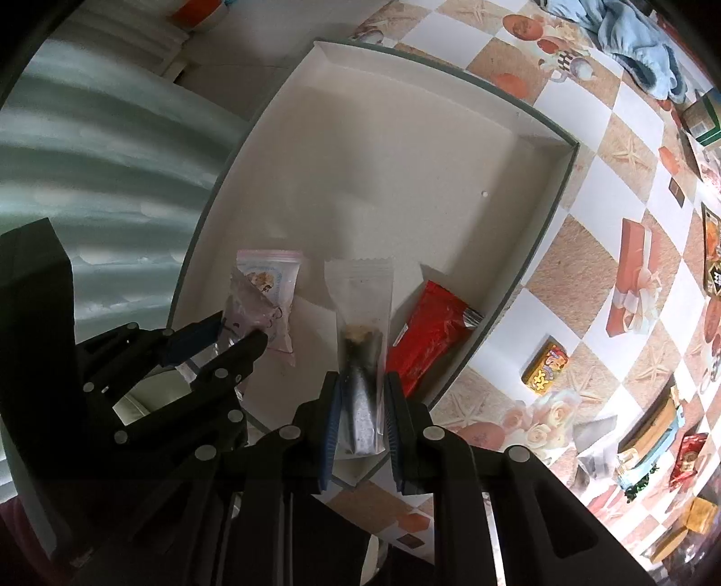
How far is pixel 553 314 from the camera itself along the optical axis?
0.492ft

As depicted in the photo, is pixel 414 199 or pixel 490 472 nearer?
pixel 490 472

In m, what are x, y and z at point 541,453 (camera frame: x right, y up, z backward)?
(0.132, -0.107, -0.154)

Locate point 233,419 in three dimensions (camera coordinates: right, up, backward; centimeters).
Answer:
(-4.9, -4.2, -9.1)

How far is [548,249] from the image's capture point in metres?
0.15

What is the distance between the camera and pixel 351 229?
0.17 metres

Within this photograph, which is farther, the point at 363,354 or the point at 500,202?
the point at 500,202

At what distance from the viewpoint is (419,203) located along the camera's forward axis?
0.16 m

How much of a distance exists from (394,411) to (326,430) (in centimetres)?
2.4

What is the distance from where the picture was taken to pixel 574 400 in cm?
14.6

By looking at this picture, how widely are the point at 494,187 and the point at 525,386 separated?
0.13 m

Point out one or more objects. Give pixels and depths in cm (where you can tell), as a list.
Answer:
- red packet (432, 338)
- clear packet (360, 325)
- small yellow packet (545, 365): 15.3 cm

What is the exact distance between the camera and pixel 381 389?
111 mm

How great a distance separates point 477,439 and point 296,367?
0.454ft

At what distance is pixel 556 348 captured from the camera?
0.15 metres

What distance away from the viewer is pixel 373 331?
0.11m

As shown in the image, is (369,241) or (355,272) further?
(369,241)

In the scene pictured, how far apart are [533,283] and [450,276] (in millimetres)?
56
